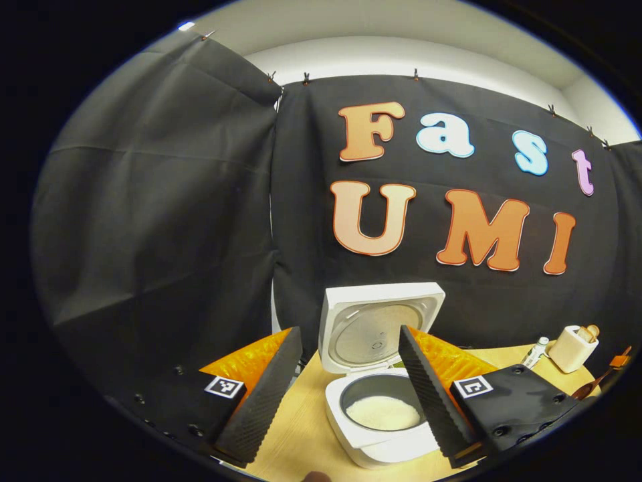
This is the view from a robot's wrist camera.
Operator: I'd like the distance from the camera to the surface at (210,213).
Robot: around 24.1 inches
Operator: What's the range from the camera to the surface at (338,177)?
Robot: around 27.7 inches
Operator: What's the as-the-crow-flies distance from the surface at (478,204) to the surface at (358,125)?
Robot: around 20.2 inches
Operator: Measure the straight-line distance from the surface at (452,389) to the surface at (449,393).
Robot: around 0.1 inches
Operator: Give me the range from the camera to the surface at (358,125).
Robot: around 25.6 inches
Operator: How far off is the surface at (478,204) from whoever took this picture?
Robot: around 21.2 inches
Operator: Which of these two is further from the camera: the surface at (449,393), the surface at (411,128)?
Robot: the surface at (411,128)
